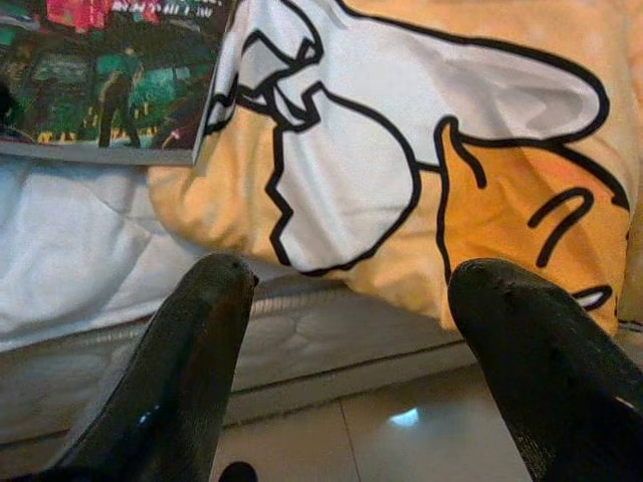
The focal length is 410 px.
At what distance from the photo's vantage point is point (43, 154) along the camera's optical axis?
0.218 m

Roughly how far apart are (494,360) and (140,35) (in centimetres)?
27.2

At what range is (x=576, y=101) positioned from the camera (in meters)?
0.230

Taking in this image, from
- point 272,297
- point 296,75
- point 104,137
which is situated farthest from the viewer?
point 272,297

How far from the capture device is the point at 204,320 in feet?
0.227

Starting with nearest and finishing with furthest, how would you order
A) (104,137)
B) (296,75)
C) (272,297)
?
1. (104,137)
2. (296,75)
3. (272,297)

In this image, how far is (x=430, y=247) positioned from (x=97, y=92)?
214 mm

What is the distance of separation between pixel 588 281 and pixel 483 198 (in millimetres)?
73

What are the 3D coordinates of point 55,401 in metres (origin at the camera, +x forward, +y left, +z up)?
(0.334, 0.220, -0.134)

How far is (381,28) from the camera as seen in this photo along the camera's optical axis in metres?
0.271

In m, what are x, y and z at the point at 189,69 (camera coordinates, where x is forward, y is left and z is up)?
(0.243, 0.080, 0.101)

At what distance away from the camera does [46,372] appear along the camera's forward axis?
0.911ft

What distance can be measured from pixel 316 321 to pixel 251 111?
0.587 ft

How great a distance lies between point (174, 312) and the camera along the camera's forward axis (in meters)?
0.070

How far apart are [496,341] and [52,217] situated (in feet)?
0.788

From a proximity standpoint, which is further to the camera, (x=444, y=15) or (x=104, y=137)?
(x=444, y=15)

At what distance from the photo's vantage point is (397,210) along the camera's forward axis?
0.792 ft

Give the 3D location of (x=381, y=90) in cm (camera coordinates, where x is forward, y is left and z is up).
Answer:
(25.6, -3.7, 9.3)

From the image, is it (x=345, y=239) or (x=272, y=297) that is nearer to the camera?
(x=345, y=239)

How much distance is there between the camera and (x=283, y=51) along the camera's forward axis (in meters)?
0.256

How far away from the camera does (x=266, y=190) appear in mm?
235

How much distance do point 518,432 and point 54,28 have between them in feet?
1.009

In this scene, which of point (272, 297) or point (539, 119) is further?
point (272, 297)
